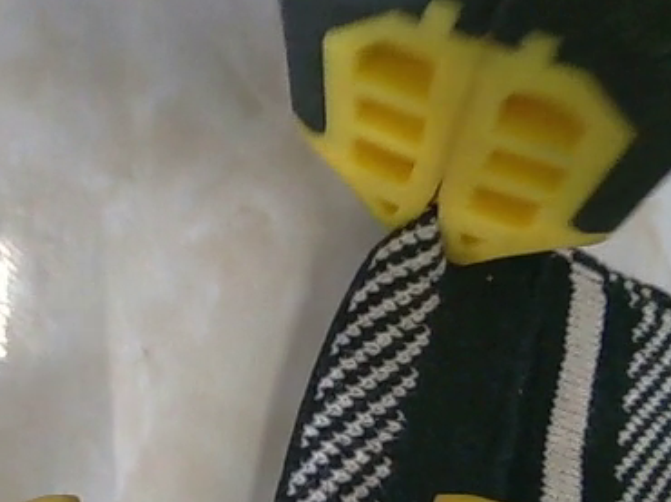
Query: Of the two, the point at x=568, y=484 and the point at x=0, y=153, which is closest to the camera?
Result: the point at x=0, y=153
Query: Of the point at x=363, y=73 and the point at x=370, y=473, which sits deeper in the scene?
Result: the point at x=370, y=473
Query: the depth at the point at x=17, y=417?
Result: 115 millimeters
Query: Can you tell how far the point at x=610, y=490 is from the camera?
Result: 160 millimeters
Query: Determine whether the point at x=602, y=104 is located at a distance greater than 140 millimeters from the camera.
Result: no
